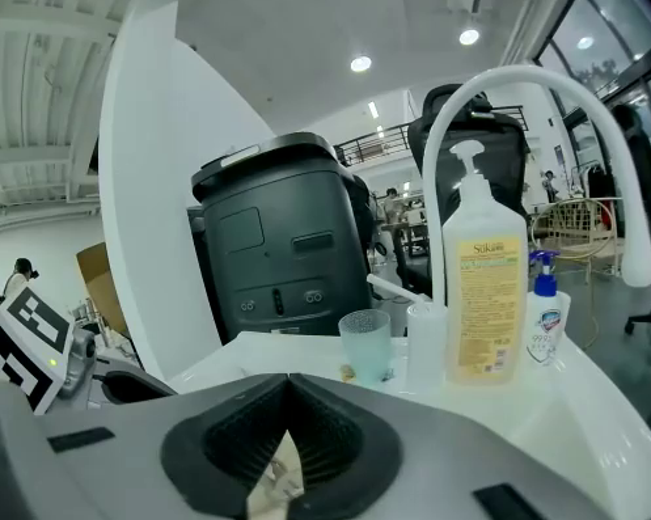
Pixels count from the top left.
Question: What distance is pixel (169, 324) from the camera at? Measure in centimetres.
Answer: 45.3cm

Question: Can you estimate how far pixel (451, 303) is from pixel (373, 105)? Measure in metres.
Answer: 6.222m

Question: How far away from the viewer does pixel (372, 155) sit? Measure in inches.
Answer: 215.7in

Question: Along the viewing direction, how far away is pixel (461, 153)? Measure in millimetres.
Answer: 205mm

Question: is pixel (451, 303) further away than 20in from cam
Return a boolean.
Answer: false

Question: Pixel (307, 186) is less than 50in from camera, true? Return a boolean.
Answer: true

